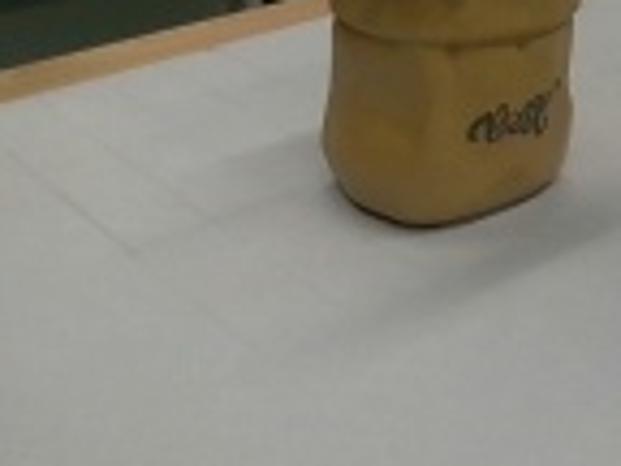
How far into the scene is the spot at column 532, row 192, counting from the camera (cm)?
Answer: 31.1 centimetres
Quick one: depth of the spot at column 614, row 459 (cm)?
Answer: 20.4 centimetres
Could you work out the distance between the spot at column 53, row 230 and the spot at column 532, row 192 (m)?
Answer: 0.159 metres
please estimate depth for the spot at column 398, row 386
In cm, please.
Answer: 23.2 centimetres
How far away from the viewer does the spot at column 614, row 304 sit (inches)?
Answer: 10.1 inches
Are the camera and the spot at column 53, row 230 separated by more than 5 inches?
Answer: yes
